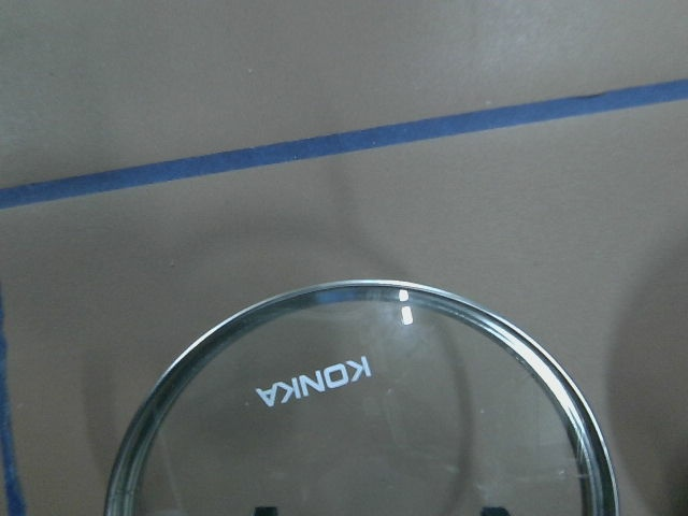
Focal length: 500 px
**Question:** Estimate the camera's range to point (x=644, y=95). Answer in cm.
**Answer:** 24.3

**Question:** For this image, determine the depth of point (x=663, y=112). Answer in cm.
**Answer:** 24.3

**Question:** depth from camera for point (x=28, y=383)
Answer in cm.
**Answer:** 24.5

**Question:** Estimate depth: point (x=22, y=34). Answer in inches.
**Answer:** 9.9

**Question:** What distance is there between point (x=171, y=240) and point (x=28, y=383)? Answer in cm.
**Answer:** 10.0

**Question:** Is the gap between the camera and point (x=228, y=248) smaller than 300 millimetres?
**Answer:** Yes

